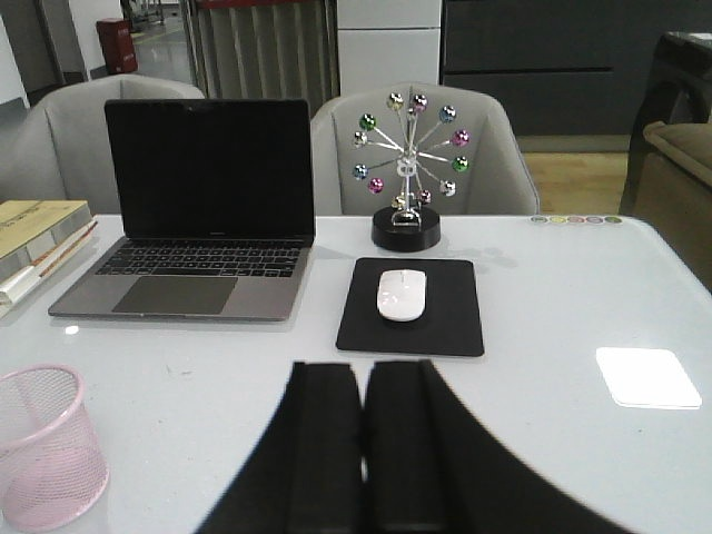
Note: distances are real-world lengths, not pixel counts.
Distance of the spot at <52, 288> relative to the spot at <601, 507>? It comes to 70cm.
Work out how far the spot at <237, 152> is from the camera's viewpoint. Approximately 80cm.
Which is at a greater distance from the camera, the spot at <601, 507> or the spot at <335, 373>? The spot at <601, 507> is farther.
